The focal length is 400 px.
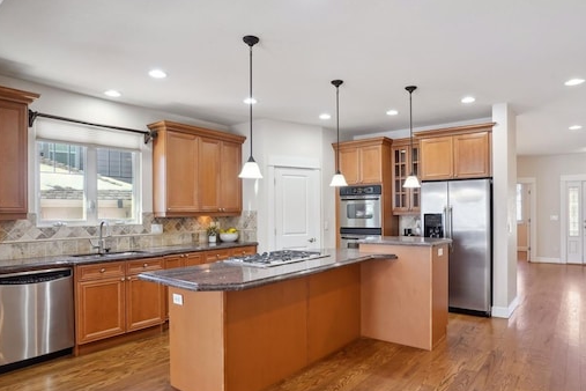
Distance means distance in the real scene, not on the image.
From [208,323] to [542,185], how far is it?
9.39m

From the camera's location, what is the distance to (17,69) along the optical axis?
376 centimetres

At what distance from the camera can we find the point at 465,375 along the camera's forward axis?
3132 mm

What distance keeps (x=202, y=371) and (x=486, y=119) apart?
4.92 metres

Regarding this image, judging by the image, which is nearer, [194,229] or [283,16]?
[283,16]

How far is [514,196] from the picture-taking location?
523cm

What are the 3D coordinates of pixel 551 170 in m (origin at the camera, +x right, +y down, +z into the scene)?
(6.14, -0.59, 9.29)

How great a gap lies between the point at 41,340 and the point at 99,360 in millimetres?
511

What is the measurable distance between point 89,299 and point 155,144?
2.05 meters

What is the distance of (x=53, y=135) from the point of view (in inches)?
171

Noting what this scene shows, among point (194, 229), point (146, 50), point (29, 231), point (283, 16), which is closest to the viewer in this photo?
point (283, 16)

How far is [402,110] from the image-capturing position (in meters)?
5.22

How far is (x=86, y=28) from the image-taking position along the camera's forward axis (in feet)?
9.52

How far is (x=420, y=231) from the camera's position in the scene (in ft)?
19.0

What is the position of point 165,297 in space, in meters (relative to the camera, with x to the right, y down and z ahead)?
(-1.40, 1.13, 4.49)

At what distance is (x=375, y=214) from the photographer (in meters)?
5.97

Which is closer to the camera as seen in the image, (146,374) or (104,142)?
(146,374)

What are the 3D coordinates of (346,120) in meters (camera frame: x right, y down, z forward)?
(0.78, -1.09, 5.88)

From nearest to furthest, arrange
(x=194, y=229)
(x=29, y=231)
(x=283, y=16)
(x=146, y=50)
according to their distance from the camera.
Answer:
(x=283, y=16), (x=146, y=50), (x=29, y=231), (x=194, y=229)

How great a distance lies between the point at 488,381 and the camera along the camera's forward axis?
301cm

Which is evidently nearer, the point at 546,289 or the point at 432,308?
the point at 432,308

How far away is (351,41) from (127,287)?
3.18m

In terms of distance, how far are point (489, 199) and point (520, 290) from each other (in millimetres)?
2384
